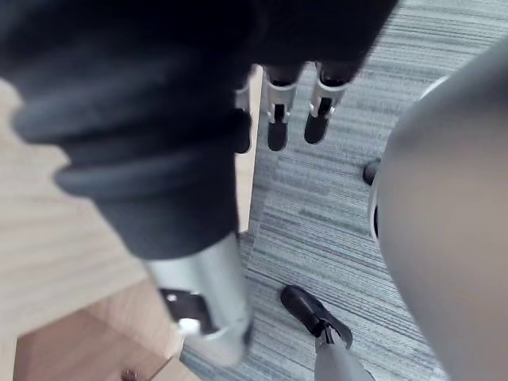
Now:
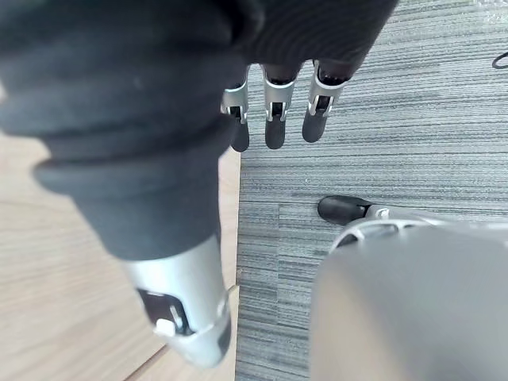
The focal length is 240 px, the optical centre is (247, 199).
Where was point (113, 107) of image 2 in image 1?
on the gripper
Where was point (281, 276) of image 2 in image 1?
[262, 226]
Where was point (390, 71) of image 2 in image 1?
[430, 42]
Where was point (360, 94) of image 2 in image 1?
[393, 60]
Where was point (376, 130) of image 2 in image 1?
[397, 102]
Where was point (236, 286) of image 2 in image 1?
hidden
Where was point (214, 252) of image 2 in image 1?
on the gripper
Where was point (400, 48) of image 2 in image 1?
[448, 21]
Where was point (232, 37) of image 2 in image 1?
on the gripper
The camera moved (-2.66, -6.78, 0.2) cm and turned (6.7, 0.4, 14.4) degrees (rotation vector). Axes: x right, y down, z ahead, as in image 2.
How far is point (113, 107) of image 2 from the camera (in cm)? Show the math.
In image 1: it moves with the camera, so can't triangulate
Depth: about 3.9 cm
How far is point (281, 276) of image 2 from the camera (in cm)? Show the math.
In image 1: (262, 226)
Lens distortion: small
Without the rotation = (262, 226) rotated by (-6.7, -0.4, -14.4) degrees = (271, 250)
Disparity in y = 250 - 276 = -26 px
Pixels from centre = 250 - 199 = 51 px
Depth = (focal length * move down - pixels from centre * move ahead) / disparity = (240 * (-6.78) - 51 * 0.2) / (-26) = (-1627.2 - 10.2) / (-26) = -1637.4 / (-26) = 63.0 cm
